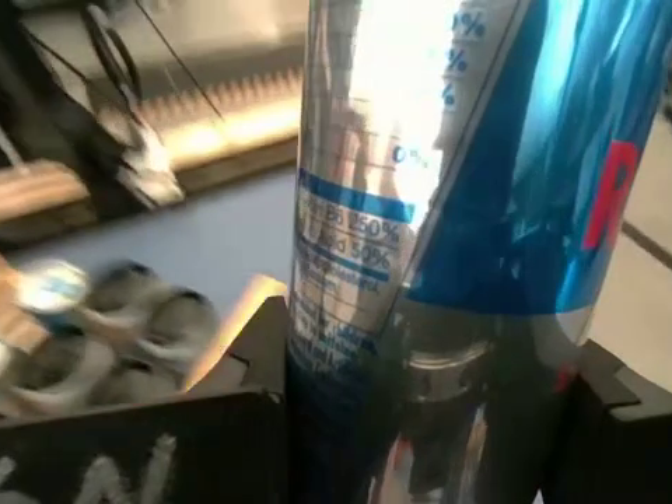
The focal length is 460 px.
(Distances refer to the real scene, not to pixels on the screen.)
the spot at pixel (363, 98) to the spot at pixel (340, 408) dist: 4.7 centimetres
measured distance the spot at pixel (408, 115) to the spot at pixel (469, 154): 1.0 centimetres
the spot at pixel (340, 408) distance from lens: 7.2 centimetres
the spot at pixel (363, 98) z-depth: 6.3 centimetres
the spot at pixel (165, 249) → the spot at pixel (524, 473) length: 61.1 centimetres
extra depth of the spot at pixel (165, 249) over the spot at pixel (524, 473): 55.4 centimetres
